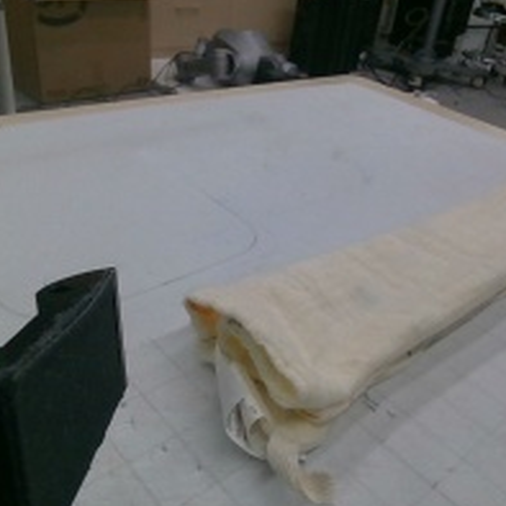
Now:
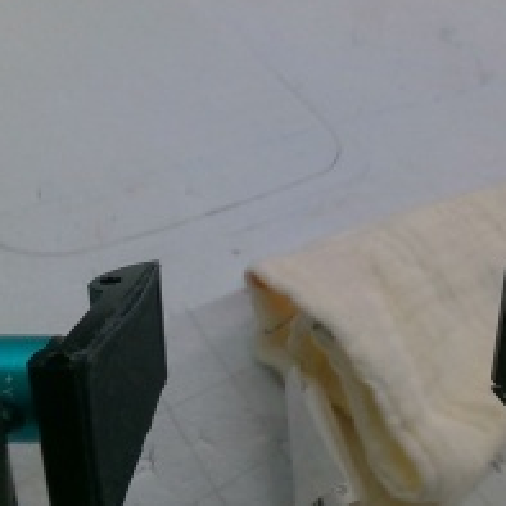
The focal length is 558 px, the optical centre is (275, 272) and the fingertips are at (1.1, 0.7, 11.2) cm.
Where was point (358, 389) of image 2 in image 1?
[257, 351]
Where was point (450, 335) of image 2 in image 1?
[329, 328]
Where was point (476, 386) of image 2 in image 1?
[347, 354]
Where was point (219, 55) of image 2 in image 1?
[164, 187]
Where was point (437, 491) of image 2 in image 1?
[309, 398]
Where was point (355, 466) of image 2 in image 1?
[264, 402]
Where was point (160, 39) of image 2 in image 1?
[121, 182]
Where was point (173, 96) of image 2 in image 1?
[132, 216]
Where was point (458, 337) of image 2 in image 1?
[335, 329]
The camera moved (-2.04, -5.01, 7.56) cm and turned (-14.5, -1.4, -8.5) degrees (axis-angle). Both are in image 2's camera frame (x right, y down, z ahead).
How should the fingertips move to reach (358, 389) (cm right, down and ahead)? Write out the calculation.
In image 1: (257, 351)
Lens distortion: small
With the camera's turn undone = (257, 351) rotated by (14.5, 1.4, 8.5) degrees = (270, 207)
Shift in y = 207 − 389 = -182 px
Pixels from centre = 207 − 272 = -65 px
Depth = (focal length × move down − pixels from centre × move ahead) ÷ shift = (558 × (-5.01) − (-65) × 7.56) ÷ (-182) = (-2795.58 − (-491.4)) ÷ (-182) = -2304.18 ÷ (-182) = 12.7 cm
Right of the camera = (x − centre x) × depth ÷ focal length = (358 − 275) × 12.7 ÷ 558 = 1.9 cm
Down from the camera = (y − centre y) × depth ÷ focal length = (389 − 272) × 12.7 ÷ 558 = 2.7 cm
Offset = (right, down, depth) − fingertips = (1.9, 2.7, 12.7) − (1.1, 0.7, 11.2) = (0.8, 2.0, 1.5) cm
Between the fingers? no
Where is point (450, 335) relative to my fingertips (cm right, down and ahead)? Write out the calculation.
In image 1: (329, 328)
Lens distortion: small
With the camera's turn undone = (329, 328) rotated by (14.5, 1.4, 8.5) degrees = (345, 195)
Shift in y = 195 − 335 = -140 px
Pixels from centre = 195 − 272 = -77 px
Depth = (focal length × move down − pixels from centre × move ahead) ÷ shift = (558 × (-5.01) − (-77) × 7.56) ÷ (-140) = (-2795.58 − (-582.12)) ÷ (-140) = -2213.46 ÷ (-140) = 15.8 cm
Right of the camera = (x − centre x) × depth ÷ focal length = (450 − 275) × 15.8 ÷ 558 = 5.0 cm
Down from the camera = (y − centre y) × depth ÷ focal length = (335 − 272) × 15.8 ÷ 558 = 1.8 cm
Offset = (right, down, depth) − fingertips = (5.0, 1.8, 15.8) − (1.1, 0.7, 11.2) = (3.9, 1.1, 4.6) cm
Between the fingers? no
